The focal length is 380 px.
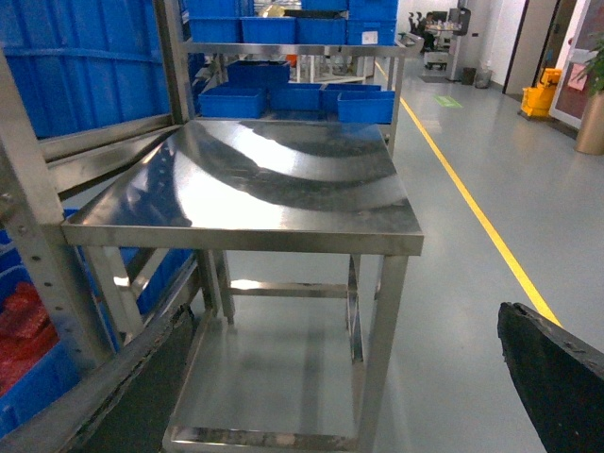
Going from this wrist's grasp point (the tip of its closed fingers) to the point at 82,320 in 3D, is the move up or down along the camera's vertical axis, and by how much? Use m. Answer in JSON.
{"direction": "down", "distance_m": 0.118}

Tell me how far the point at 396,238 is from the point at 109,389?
51.3 centimetres

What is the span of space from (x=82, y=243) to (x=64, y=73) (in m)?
0.405

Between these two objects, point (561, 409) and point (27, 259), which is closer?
point (561, 409)

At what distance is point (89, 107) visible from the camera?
31.23 inches

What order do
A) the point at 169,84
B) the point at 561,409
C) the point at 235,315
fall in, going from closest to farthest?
the point at 561,409
the point at 169,84
the point at 235,315

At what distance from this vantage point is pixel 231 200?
2.130 ft

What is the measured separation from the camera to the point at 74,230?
56.6cm

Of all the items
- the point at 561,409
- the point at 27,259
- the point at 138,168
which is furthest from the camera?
the point at 138,168

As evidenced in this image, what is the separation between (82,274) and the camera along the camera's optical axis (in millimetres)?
621

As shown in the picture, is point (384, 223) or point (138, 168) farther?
point (138, 168)

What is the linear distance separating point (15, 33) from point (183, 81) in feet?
1.249

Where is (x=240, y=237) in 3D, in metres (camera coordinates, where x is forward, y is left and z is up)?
(0.565, 0.102, -0.002)

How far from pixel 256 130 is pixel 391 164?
0.410 m

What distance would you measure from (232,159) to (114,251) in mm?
322

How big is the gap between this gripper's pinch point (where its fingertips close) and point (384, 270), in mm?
504

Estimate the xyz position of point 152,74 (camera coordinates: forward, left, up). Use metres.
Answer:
(1.037, 0.430, 0.447)

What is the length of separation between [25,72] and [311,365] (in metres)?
1.130

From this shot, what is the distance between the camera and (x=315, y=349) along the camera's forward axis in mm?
1393

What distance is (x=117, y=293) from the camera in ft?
2.113

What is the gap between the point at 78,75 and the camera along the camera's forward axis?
29.86 inches

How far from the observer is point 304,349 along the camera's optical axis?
1393 mm

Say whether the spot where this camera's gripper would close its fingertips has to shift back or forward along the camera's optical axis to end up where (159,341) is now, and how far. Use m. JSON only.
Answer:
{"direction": "back", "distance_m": 0.020}

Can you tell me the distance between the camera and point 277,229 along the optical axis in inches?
22.11

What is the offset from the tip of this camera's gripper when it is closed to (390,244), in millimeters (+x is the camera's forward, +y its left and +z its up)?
(458, -112, 9)

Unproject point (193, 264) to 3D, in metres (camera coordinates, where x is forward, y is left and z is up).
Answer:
(1.377, 0.416, -0.105)

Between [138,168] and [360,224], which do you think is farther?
[138,168]
